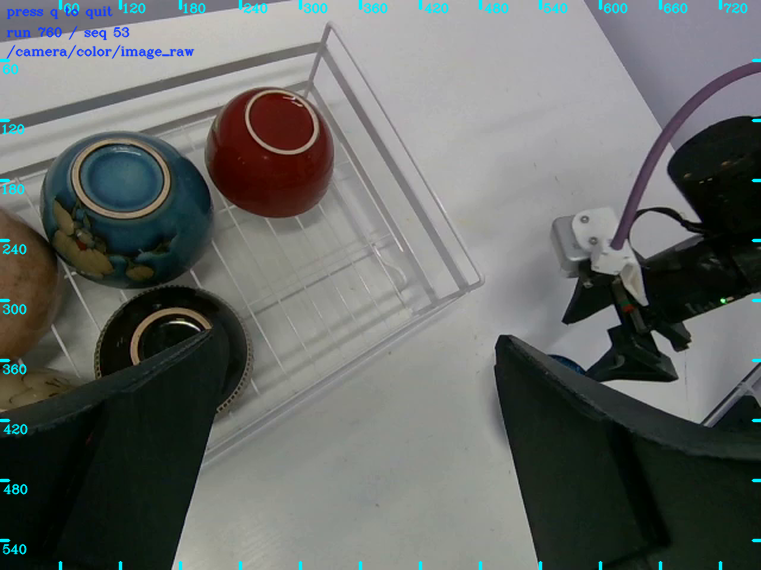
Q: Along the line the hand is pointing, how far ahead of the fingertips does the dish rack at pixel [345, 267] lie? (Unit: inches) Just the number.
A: 9.5
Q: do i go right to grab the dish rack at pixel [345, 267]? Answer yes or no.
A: No
